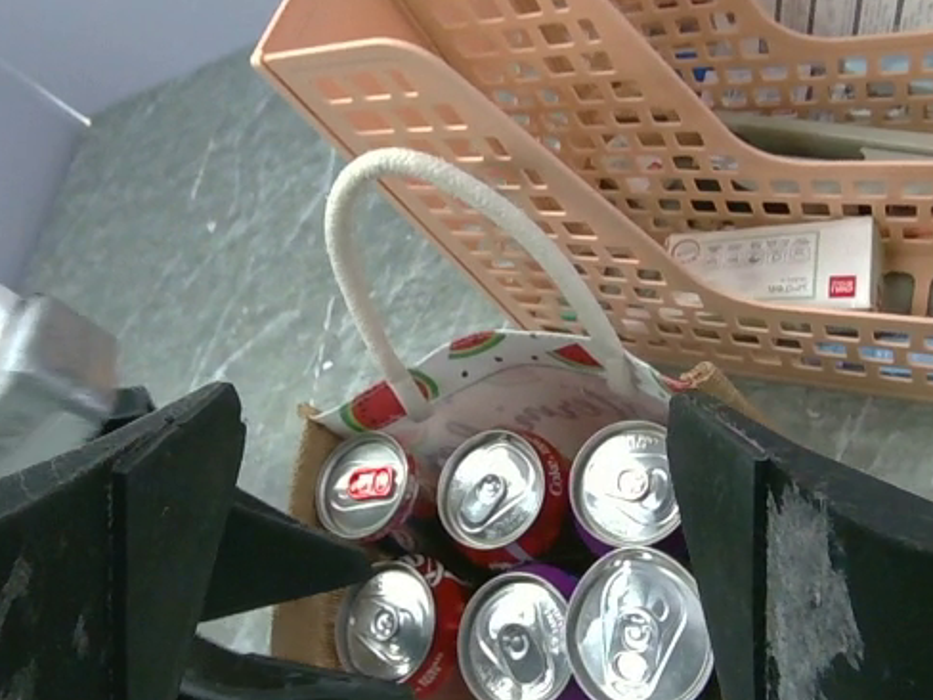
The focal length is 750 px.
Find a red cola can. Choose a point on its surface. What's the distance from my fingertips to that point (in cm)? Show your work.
Where the fingertips would meet: pixel (467, 395), depth ≈ 14.9 cm
Red cola can: pixel (503, 502), depth ≈ 33.4 cm
Forward = object depth − fingertip depth = 33.4 − 14.9 = 18.5 cm
Right of the fingertips ≈ 1.2 cm
Down from the fingertips ≈ 6.8 cm
Total distance = √(forward² + right² + down²) = √(18.5² + 1.2² + 6.8²) = 19.7 cm
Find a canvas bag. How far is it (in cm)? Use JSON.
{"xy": [559, 387], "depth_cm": 37.1}
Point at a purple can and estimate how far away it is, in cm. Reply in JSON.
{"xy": [513, 651], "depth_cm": 30.1}
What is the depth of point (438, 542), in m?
0.366
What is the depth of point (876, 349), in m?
0.348
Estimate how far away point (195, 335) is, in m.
0.688
